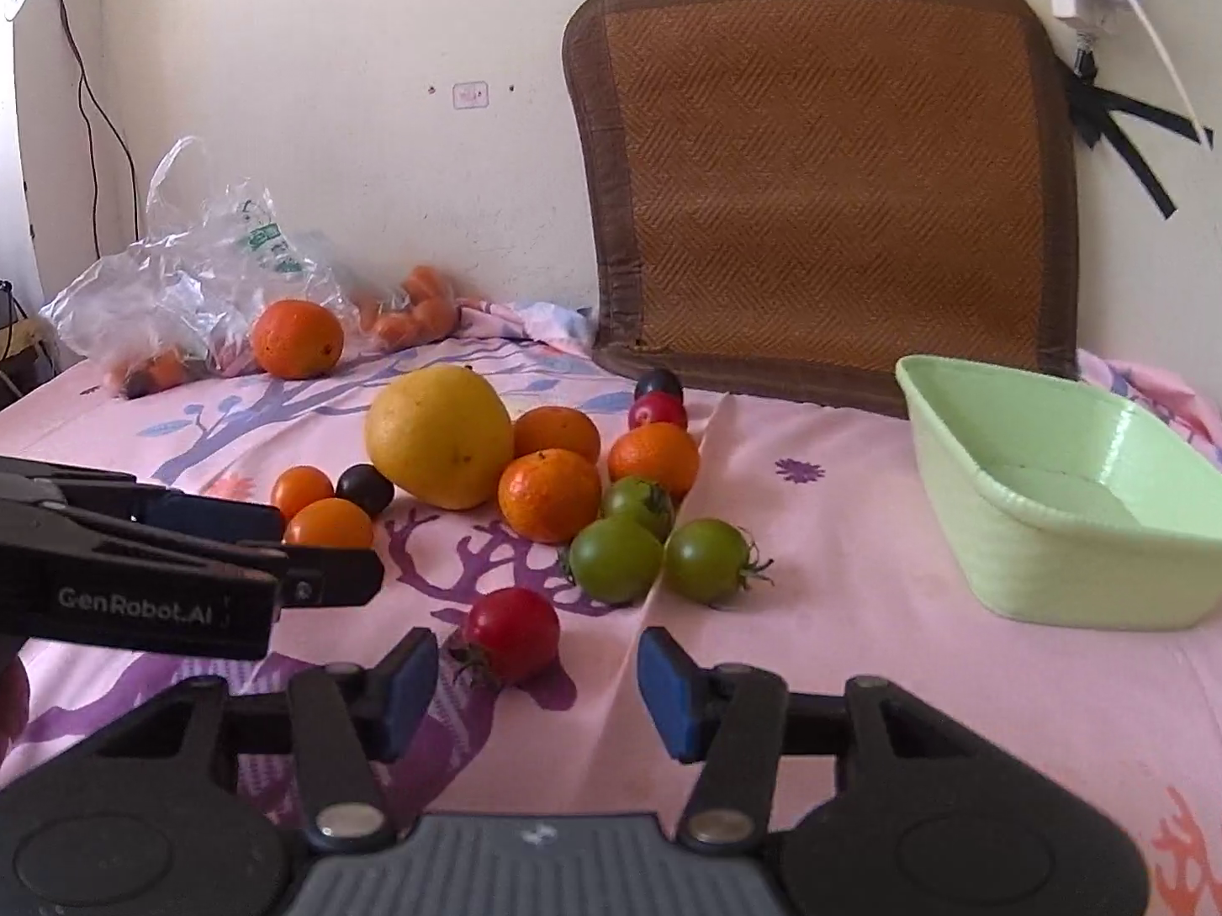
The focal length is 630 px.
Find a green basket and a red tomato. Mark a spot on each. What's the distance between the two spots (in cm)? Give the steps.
Green basket: at (1055, 532), depth ≈ 14.2 cm
Red tomato: at (513, 632), depth ≈ 17.3 cm
Offset across the image ≈ 16.7 cm
Depth offset = 17.3 − 14.2 = 3.1 cm
Distance = √(offset across the image² + depth offset²) = √(16.7² + 3.1²) = 17.0 cm
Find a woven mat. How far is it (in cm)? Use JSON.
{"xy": [820, 172], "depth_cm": 37.0}
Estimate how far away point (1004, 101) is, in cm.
27.7
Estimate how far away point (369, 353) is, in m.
0.494
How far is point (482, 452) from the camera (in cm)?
24.5
